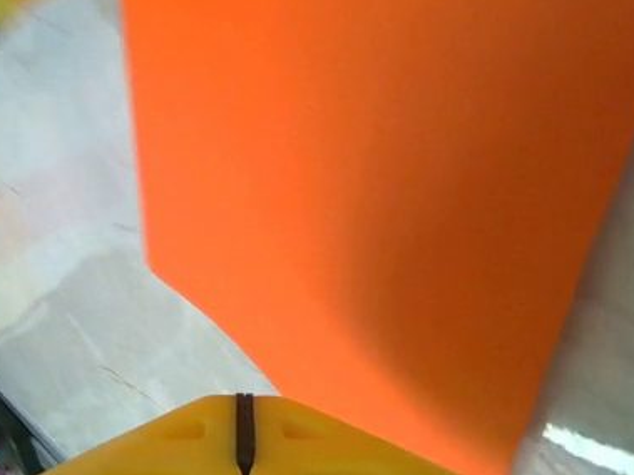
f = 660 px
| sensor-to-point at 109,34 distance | 12.8 cm |
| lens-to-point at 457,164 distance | 8.5 cm |
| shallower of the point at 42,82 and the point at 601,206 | the point at 601,206 |
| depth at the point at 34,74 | 16.2 cm |
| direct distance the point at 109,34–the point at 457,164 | 8.1 cm |
